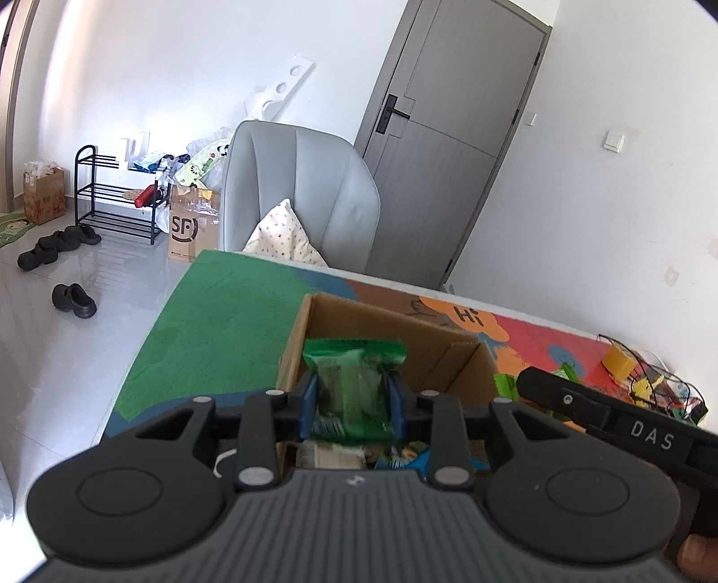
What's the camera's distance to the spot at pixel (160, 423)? about 0.08 m
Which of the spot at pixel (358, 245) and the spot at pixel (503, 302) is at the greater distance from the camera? the spot at pixel (503, 302)
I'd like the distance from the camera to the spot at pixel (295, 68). about 1.41 m
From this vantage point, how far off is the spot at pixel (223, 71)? about 1.38 m
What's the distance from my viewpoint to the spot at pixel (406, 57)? about 1.45 m
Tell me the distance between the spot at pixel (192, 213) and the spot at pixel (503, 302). about 1.63 m
